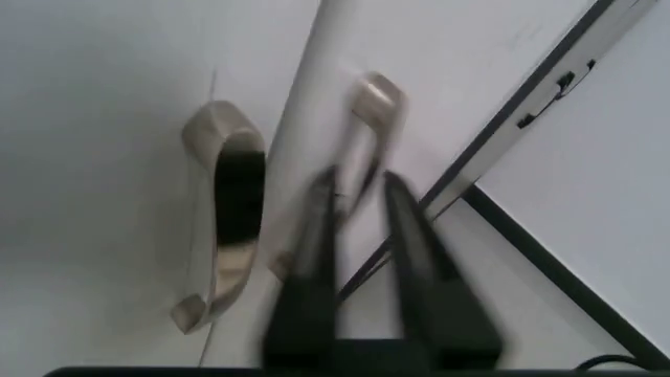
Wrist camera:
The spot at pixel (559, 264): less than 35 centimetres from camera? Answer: No
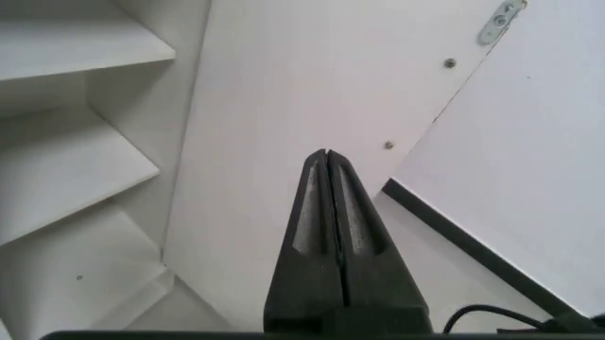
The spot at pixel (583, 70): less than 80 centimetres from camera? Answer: Yes
